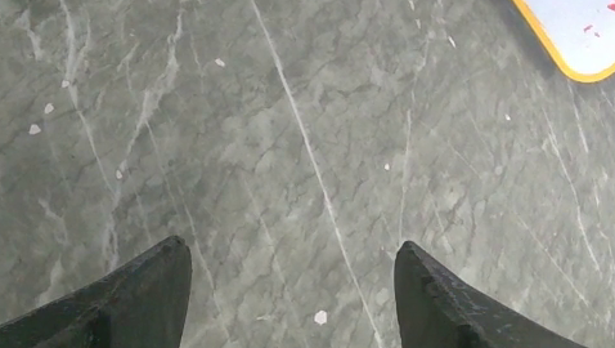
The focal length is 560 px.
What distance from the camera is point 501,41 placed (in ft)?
1.40

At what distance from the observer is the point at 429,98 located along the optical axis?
35.4 cm

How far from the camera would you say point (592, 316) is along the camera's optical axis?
377 millimetres

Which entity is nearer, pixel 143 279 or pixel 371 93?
pixel 143 279

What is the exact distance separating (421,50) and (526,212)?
0.13 metres

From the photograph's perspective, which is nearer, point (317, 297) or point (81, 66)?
point (81, 66)

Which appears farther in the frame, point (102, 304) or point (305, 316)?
point (305, 316)

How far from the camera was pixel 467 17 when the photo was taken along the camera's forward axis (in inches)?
16.20

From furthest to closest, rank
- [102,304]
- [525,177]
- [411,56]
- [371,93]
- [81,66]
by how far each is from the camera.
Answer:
[525,177] > [411,56] > [371,93] > [81,66] > [102,304]

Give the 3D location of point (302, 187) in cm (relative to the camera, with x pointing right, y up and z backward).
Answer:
(-0.2, -0.7, -27.6)

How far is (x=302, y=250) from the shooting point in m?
0.26

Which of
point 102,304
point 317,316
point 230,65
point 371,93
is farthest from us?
point 371,93

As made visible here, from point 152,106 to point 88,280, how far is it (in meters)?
0.08

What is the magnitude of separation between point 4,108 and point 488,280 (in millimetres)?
267

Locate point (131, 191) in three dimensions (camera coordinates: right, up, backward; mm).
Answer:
(-72, -7, -227)

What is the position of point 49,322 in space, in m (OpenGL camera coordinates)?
(-0.041, -0.024, -0.089)

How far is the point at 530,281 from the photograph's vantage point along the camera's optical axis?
0.35 m

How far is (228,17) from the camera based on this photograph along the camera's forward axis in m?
0.29

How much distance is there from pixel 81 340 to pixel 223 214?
166 mm

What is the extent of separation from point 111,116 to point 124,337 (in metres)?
0.15

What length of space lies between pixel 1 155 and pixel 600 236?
1.304 feet

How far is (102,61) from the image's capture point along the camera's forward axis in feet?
0.79

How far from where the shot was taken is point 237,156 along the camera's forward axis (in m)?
0.26
